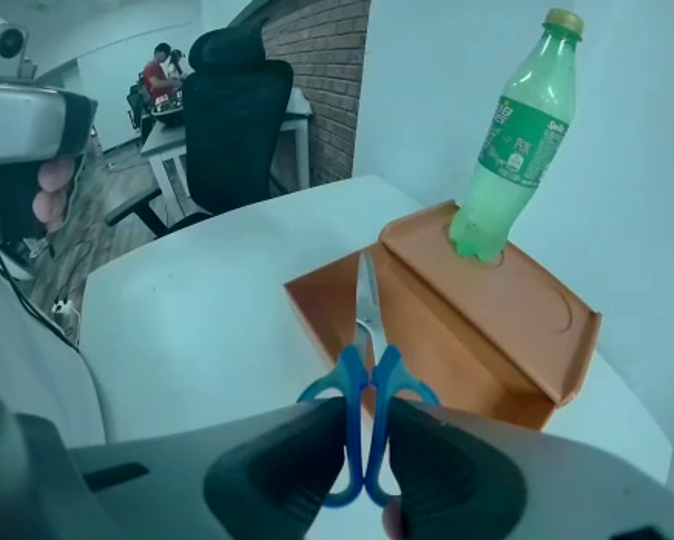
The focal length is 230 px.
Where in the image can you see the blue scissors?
(366, 358)

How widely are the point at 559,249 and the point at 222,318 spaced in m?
0.468

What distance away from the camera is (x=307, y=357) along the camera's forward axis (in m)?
0.224

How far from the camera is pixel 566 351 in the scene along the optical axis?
144 millimetres

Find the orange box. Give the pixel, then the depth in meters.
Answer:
(492, 323), 0.173 meters

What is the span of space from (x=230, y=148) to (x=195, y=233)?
525mm

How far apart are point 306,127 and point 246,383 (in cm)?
126.2

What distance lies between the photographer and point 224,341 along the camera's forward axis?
0.770 feet

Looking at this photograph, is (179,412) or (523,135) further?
(179,412)

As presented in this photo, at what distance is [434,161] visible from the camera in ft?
1.239

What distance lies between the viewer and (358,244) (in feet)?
1.133

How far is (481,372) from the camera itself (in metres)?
0.195

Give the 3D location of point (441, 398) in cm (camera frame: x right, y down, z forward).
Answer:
(9.6, 12.0, 18.2)

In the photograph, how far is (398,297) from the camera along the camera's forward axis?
26.4cm

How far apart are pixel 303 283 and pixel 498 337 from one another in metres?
0.186

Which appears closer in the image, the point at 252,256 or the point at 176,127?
the point at 252,256

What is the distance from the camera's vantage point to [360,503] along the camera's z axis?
0.132 meters

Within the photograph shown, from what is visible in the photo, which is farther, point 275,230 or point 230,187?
point 230,187

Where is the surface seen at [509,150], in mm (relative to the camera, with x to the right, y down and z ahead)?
(130, -97, 142)
